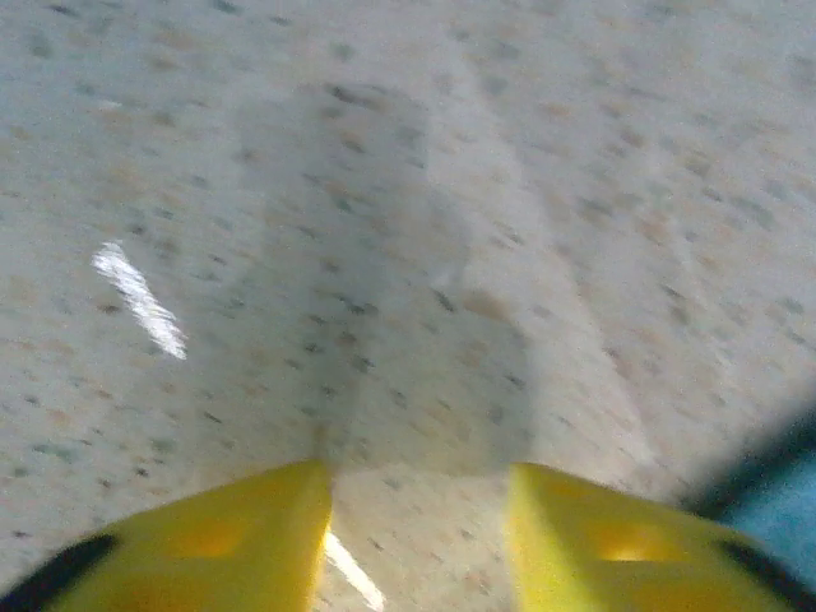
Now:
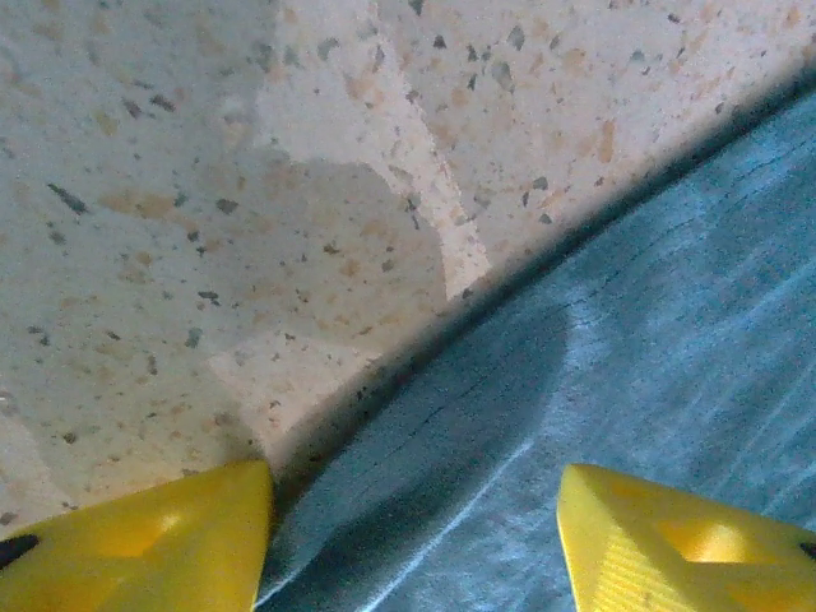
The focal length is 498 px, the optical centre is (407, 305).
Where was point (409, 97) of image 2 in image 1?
[687, 236]
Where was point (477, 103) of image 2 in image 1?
[740, 240]
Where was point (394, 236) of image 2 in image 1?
[662, 344]
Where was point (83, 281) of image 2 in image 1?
[438, 360]
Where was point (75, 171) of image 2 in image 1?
[455, 283]
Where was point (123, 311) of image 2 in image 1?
[457, 386]
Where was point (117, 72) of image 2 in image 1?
[496, 220]
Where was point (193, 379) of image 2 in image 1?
[489, 449]
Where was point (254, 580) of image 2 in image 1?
on the gripper
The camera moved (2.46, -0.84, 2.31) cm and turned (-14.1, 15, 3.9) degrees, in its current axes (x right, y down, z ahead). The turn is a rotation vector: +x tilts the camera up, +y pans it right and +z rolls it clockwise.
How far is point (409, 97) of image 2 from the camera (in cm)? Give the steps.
Same point in image 1: (687, 236)
Lens distortion: small
Corrected for the turn = (687, 236) rotated by (14.1, -15, -3.9) degrees = (538, 103)
Shift in x = 538 - 409 = 129 px
Pixels from centre = 538 - 407 = 131 px
Depth = (focal length * move right - pixels from centre * move ahead) / shift = (498 * 2.46 - 131 * 2.31) / 129 = (1225.08 - 302.61) / 129 = 922.47 / 129 = 7.2 cm
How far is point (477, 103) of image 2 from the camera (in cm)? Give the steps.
Same point in image 1: (740, 240)
Lens distortion: small
Corrected for the turn = (740, 240) rotated by (14.1, -15, -3.9) degrees = (582, 108)
Shift in x = 582 - 477 = 105 px
Pixels from centre = 582 - 407 = 175 px
Depth = (focal length * move right - pixels from centre * move ahead) / shift = (498 * 2.46 - 175 * 2.31) / 105 = (1225.08 - 404.25) / 105 = 820.83 / 105 = 7.8 cm
